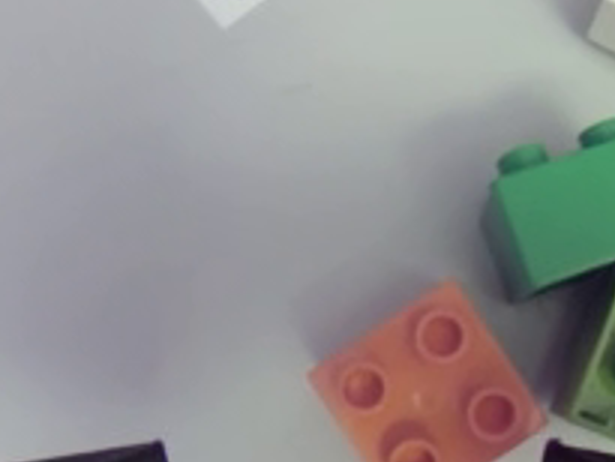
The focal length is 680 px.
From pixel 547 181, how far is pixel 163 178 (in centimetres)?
8.5

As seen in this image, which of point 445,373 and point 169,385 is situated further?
point 169,385

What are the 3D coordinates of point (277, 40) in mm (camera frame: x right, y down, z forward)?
(-7, -44, 153)

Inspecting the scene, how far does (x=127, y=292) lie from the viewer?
14.8cm

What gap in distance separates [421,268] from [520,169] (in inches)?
1.39

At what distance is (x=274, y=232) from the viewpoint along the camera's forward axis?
0.474 feet

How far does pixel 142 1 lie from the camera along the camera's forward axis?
6.38 inches

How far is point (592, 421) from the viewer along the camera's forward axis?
0.107 meters

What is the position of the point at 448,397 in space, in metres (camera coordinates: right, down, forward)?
(0.024, 0.029, 0.113)

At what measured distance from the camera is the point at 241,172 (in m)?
0.148

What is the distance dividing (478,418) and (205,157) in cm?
8.1

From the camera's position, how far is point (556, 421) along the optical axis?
0.417ft

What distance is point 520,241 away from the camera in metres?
0.105

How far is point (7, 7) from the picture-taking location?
0.170 metres

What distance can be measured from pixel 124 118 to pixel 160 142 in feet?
0.039

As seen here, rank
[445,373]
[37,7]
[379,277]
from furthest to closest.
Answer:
[37,7]
[379,277]
[445,373]

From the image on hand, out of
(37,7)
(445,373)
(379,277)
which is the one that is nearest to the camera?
(445,373)

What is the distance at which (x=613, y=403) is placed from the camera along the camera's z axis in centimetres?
11.1

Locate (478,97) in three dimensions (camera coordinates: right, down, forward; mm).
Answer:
(36, -29, 142)

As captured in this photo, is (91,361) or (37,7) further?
(37,7)

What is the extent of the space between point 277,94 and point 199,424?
7.4cm

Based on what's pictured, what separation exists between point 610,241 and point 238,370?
0.079 m
